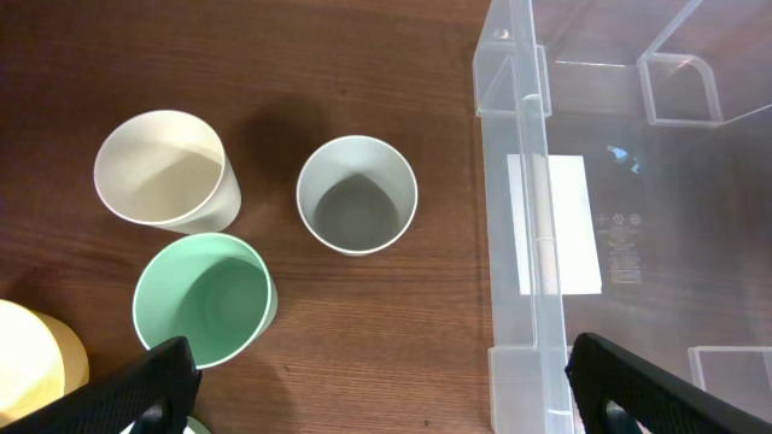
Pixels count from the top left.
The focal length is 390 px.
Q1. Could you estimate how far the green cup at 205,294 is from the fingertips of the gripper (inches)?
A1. Something like 9.7 in.

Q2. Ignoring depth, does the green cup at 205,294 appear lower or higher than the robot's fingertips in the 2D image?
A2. The green cup at 205,294 is higher in the 2D image.

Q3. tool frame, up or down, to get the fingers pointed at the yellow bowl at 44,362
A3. The gripper should go down.

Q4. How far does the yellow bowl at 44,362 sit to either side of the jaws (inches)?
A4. That's 9.8 in left.

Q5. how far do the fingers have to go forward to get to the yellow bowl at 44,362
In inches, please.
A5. 5.3 in.

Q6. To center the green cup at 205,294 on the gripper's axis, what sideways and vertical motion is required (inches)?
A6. You'd move 5.4 in left and 4.4 in down.

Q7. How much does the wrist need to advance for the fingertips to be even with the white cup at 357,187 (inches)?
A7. 9.1 in along the approach axis.

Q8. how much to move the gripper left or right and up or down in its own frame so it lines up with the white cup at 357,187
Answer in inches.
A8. Shift 0.9 in left and 1.9 in down.

